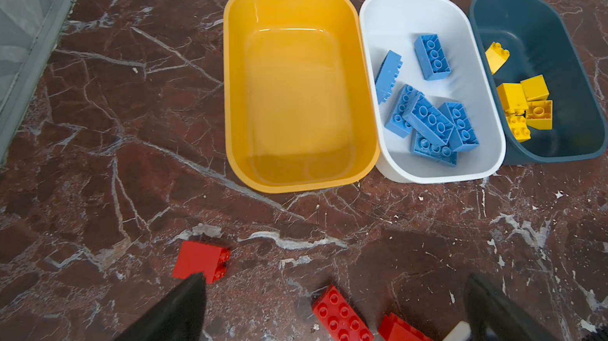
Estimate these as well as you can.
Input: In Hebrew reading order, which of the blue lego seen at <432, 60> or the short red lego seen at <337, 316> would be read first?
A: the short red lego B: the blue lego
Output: B: the blue lego
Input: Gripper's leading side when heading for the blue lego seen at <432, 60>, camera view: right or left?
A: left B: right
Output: B: right
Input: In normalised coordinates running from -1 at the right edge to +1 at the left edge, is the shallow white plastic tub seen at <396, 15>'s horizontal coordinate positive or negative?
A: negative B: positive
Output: A: negative
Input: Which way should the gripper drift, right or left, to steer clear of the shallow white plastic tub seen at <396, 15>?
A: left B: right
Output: A: left
